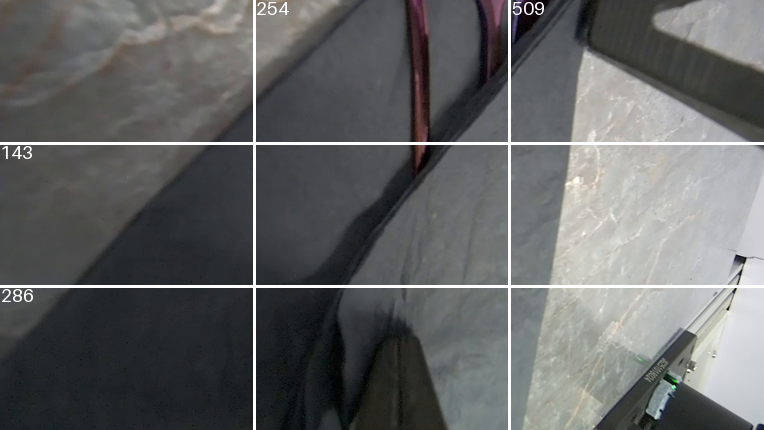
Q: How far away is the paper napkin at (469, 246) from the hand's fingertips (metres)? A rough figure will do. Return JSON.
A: {"answer_m": 0.04}
